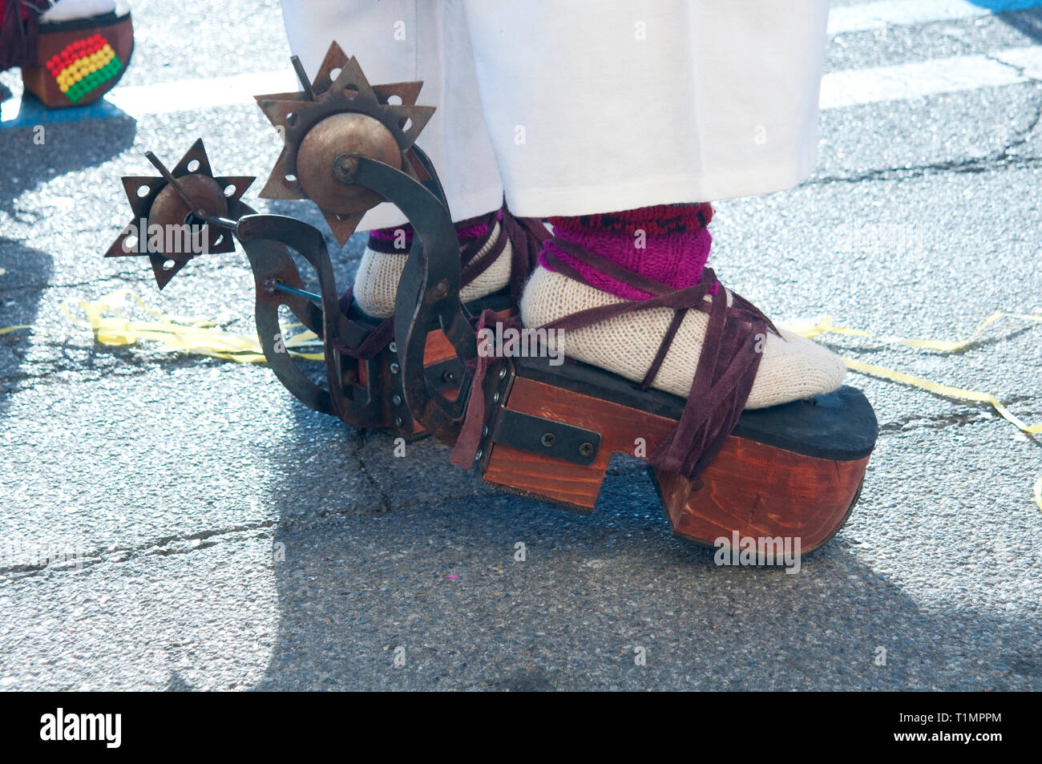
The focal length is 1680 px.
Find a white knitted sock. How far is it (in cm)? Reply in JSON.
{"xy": [684, 353], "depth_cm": 130.2}
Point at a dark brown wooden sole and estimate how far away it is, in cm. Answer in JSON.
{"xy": [688, 507], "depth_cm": 131.1}
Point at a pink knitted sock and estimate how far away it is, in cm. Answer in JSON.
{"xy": [639, 245], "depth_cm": 130.4}
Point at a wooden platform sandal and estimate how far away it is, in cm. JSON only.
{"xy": [646, 422], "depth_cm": 130.3}
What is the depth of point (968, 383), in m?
1.607
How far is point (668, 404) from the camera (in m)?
1.299
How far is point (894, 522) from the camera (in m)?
1.390
